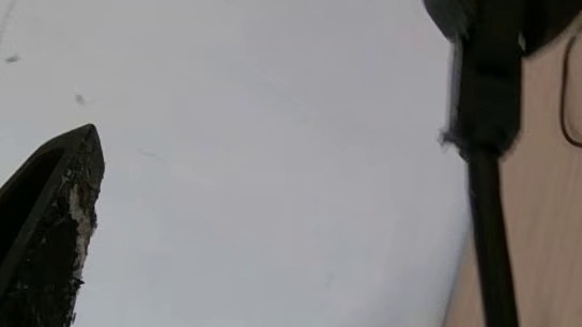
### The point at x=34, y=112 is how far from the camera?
45.1 centimeters.

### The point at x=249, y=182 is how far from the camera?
50.2 centimeters.

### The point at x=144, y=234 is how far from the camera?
47.0 centimeters.

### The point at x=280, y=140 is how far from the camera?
51.4 centimeters.

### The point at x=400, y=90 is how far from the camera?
55.8 centimeters.

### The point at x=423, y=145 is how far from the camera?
56.1 centimeters.

